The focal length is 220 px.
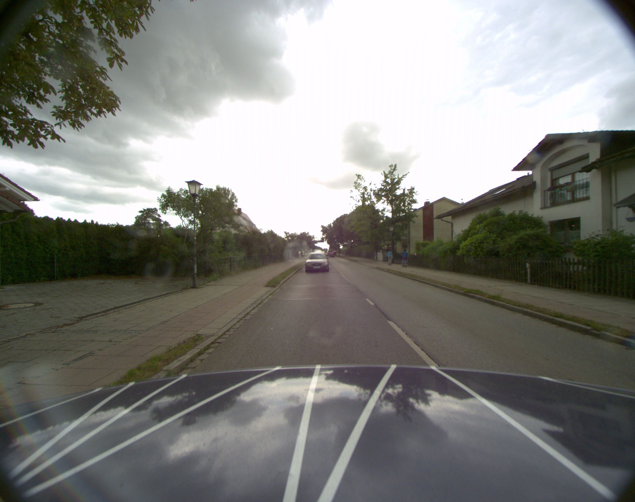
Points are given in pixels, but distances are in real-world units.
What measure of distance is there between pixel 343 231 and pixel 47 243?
55.9 m

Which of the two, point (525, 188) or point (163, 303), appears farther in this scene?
point (525, 188)

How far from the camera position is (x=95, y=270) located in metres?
11.5

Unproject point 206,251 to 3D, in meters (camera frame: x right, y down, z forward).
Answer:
(-6.45, -0.11, 12.85)

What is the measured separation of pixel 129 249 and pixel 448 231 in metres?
34.3

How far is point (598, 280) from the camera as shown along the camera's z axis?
6263 mm

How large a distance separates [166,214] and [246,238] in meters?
7.16

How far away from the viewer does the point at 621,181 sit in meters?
9.05

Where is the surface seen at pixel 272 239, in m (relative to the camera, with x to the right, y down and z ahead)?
(-5.43, -1.66, 26.19)

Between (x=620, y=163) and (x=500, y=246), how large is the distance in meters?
4.61

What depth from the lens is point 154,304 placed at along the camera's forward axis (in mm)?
6796

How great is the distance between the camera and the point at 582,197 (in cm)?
1062

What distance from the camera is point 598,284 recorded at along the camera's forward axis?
627 cm

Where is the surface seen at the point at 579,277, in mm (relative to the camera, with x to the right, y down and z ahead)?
(7879, 711, 6747)

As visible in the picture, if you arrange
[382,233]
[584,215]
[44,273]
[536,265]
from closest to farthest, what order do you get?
[536,265] → [44,273] → [584,215] → [382,233]

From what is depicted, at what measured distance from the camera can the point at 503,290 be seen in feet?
26.7

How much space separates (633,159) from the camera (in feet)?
26.3

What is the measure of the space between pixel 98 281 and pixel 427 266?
63.6 ft

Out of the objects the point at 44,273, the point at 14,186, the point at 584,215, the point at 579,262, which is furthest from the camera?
the point at 14,186

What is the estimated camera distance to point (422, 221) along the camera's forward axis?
103ft

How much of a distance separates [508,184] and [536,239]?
15.1m

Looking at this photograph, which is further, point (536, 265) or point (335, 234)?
point (335, 234)

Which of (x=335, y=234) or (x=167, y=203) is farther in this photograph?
(x=335, y=234)
